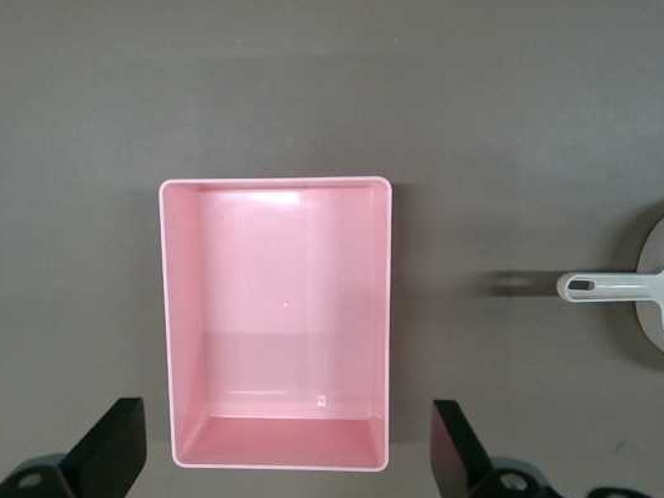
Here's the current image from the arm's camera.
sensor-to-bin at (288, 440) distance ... 58.8 cm.
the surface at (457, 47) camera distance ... 58.0 cm.
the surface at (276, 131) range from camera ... 59.4 cm.
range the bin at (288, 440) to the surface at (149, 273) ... 27.2 cm.
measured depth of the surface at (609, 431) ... 63.5 cm.
